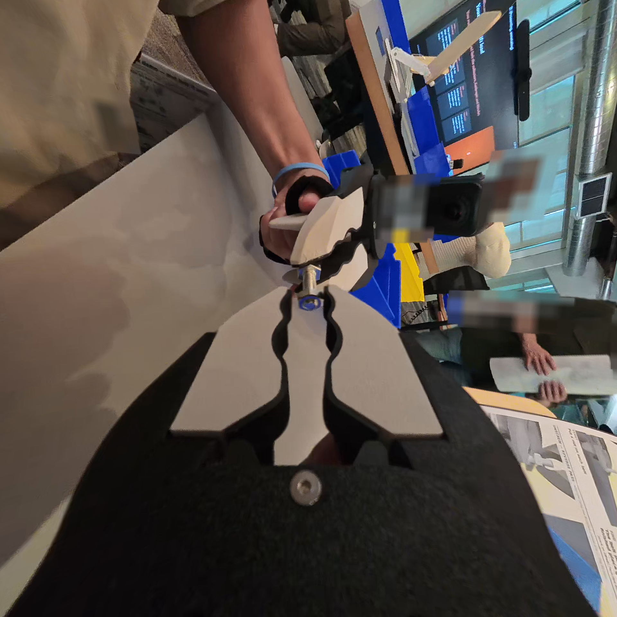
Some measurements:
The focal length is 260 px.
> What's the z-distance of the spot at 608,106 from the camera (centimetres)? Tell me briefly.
The z-distance from the camera to the spot at 608,106 is 320.6 centimetres.
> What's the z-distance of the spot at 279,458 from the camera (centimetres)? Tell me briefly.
The z-distance from the camera to the spot at 279,458 is 31.2 centimetres.
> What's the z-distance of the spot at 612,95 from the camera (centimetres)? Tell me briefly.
The z-distance from the camera to the spot at 612,95 is 313.1 centimetres.
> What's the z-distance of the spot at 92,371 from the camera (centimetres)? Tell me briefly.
The z-distance from the camera to the spot at 92,371 is 18.0 centimetres.
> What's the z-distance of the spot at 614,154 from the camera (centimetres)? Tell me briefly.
The z-distance from the camera to the spot at 614,154 is 376.6 centimetres.
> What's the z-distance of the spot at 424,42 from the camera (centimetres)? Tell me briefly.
The z-distance from the camera to the spot at 424,42 is 273.5 centimetres.
